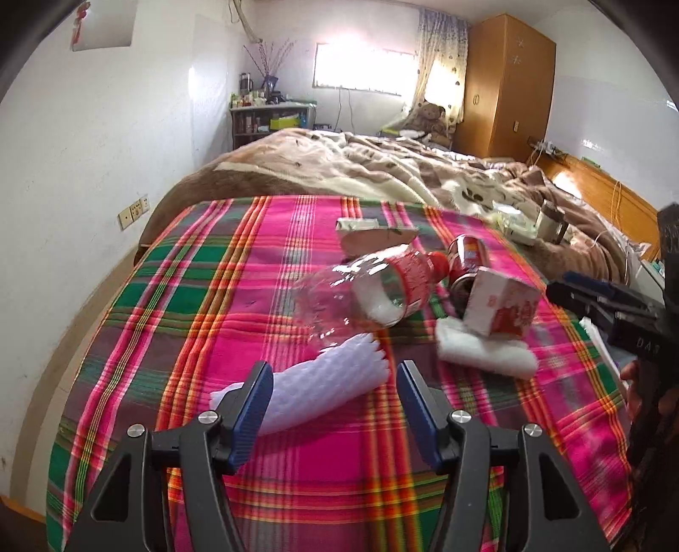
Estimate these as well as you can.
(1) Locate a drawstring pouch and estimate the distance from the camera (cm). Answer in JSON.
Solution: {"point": null, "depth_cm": null}
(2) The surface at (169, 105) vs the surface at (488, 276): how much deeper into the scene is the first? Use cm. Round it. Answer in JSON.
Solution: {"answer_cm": 77}
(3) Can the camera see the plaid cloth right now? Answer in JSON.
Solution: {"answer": true}
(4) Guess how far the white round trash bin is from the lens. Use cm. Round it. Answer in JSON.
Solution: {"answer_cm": null}
